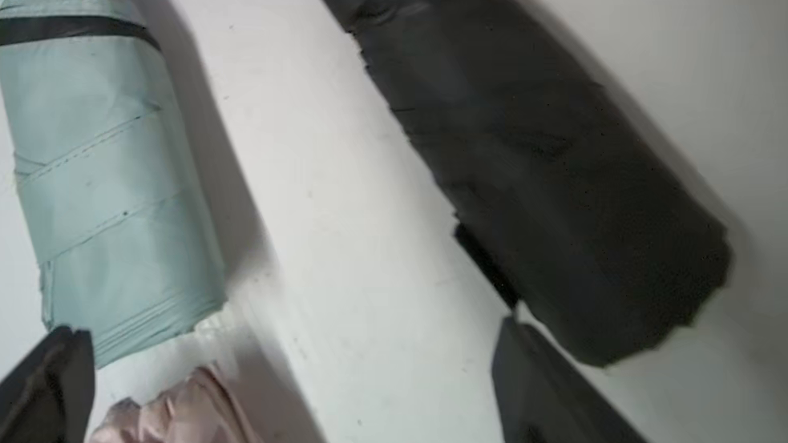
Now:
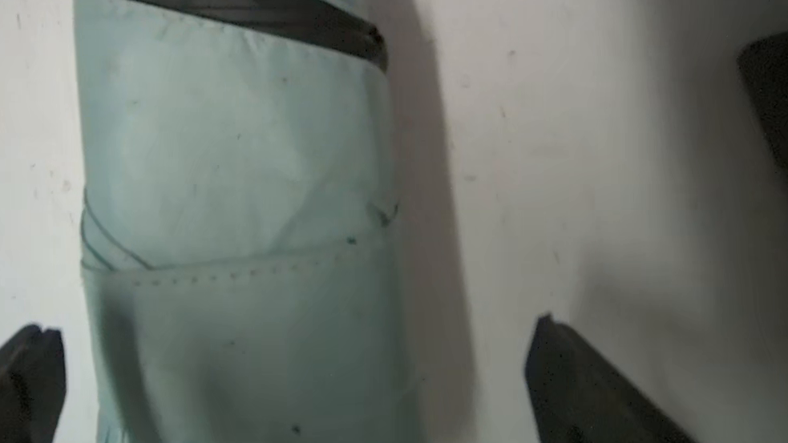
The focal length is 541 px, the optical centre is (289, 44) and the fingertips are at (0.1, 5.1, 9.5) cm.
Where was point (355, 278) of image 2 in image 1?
[143, 134]
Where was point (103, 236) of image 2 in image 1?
[23, 162]
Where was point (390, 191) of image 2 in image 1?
[158, 96]
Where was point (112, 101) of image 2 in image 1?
[19, 92]
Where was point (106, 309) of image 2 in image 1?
[29, 197]
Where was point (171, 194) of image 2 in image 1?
[51, 126]
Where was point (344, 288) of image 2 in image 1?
[138, 140]
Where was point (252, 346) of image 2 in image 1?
[98, 180]
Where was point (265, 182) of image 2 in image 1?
[92, 102]
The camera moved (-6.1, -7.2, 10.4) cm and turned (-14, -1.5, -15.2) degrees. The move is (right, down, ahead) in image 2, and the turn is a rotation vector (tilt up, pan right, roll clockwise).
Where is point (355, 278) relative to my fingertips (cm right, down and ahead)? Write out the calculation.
Same point in image 1: (143, 134)
Lens distortion: small
Without the rotation = (143, 134) rotated by (14, 1.5, 15.2) degrees = (157, -37)
Disparity in y = -37 - 278 = -315 px
Pixels from centre = -37 - 44 = -81 px
Depth = (focal length * move down - pixels from centre * move ahead) / disparity = (541 * (-7.2) - (-81) * 10.4) / (-315) = (-3895.2 - (-842.4)) / (-315) = -3052.8 / (-315) = 9.7 cm
Right of the camera: about 1.2 cm
Down from the camera: about 3.9 cm
Offset = (right, down, depth) - fingertips = (1.2, 3.9, 9.7) - (0.1, 5.1, 9.5) = (1.1, -1.2, 0.2) cm
If I closed now, would that point be between the fingertips? maybe
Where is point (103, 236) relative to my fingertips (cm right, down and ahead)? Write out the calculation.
Same point in image 1: (23, 162)
Lens distortion: small
Without the rotation = (23, 162) rotated by (14, 1.5, 15.2) degrees = (38, -41)
Disparity in y = -41 - 236 = -277 px
Pixels from centre = -41 - 44 = -85 px
Depth = (focal length * move down - pixels from centre * move ahead) / disparity = (541 * (-7.2) - (-85) * 10.4) / (-277) = (-3895.2 - (-884)) / (-277) = -3011.2 / (-277) = 10.9 cm
Right of the camera: about -3.8 cm
Down from the camera: about 3.6 cm
Offset = (right, down, depth) - fingertips = (-3.8, 3.6, 10.9) - (0.1, 5.1, 9.5) = (-3.9, -1.5, 1.4) cm
If I closed now, would that point be between the fingertips? no
